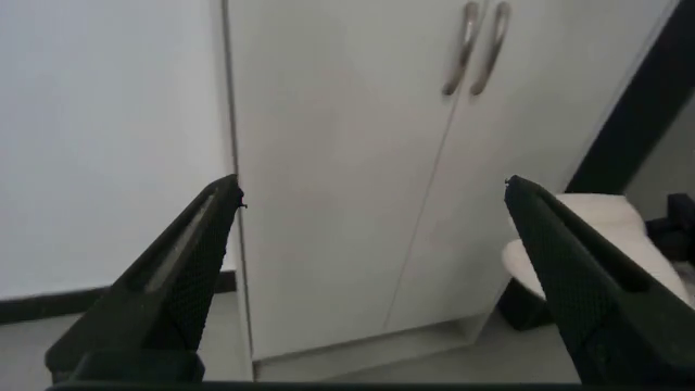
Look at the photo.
lens-to-point at (279,21) distance (centimetres):
28.1
estimated depth of the point at (319,61) (centimetres):
31.1
the point at (37,103) camera distance (centimetres):
50.0
the point at (469,371) distance from viewpoint (centimetres):
76.9
